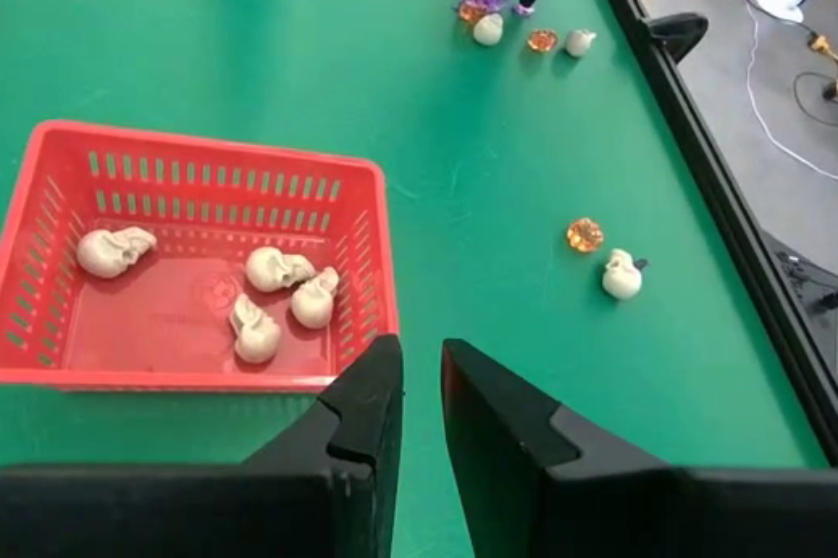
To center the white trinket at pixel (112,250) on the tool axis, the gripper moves 5.2 inches left and 0.8 inches down.
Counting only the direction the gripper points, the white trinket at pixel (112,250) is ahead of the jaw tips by 5.2 inches.
